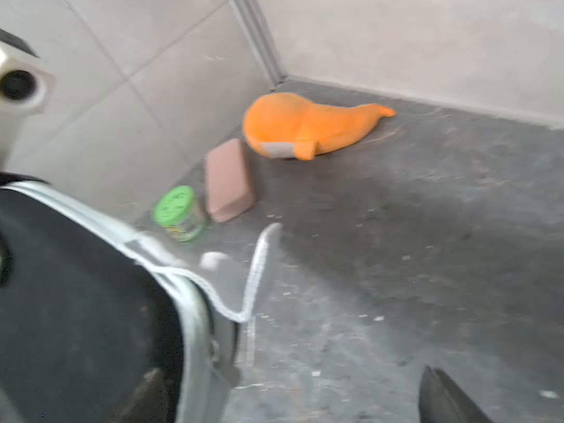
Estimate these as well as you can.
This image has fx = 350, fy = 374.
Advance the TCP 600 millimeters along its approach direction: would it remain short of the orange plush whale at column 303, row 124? No.
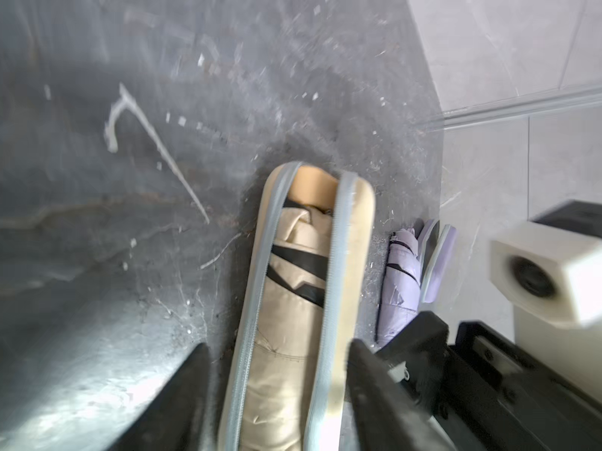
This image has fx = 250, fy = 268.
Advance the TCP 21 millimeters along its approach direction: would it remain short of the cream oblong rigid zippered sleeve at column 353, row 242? Yes.
